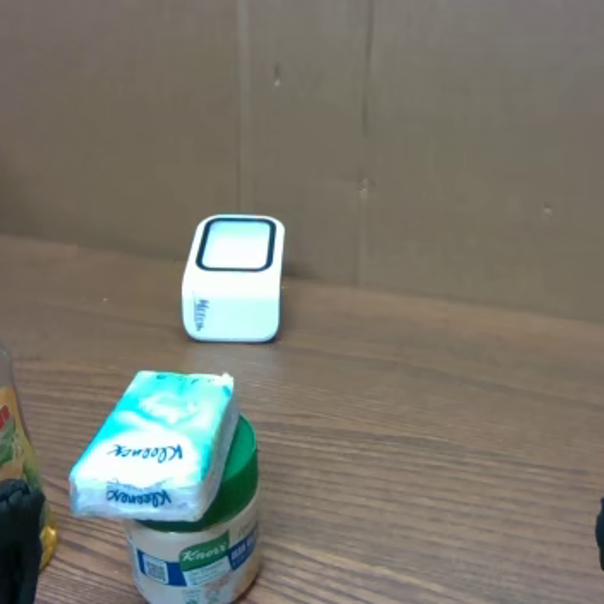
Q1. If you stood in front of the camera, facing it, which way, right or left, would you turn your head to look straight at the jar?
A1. right

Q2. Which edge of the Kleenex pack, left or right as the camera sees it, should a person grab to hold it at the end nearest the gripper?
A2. right

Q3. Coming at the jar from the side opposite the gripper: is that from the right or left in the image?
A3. left

